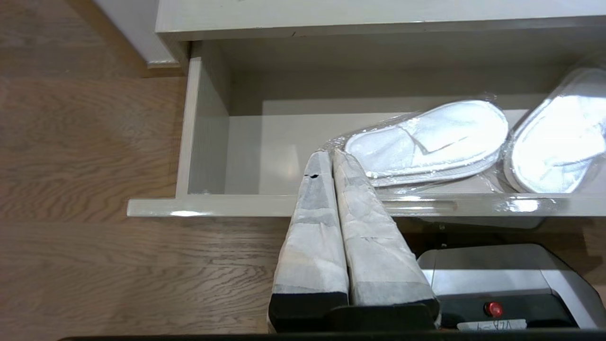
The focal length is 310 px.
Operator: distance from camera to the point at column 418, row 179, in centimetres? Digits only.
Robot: 51.0
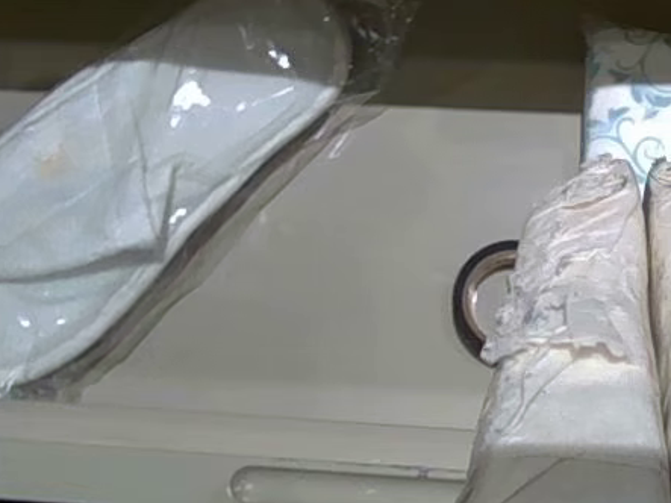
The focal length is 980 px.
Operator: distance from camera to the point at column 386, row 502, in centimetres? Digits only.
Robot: 34.5
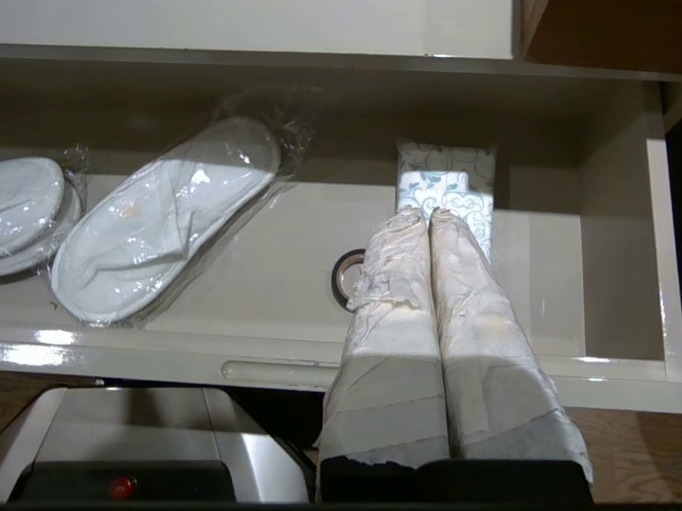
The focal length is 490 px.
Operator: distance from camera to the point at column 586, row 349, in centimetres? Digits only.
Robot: 47.9
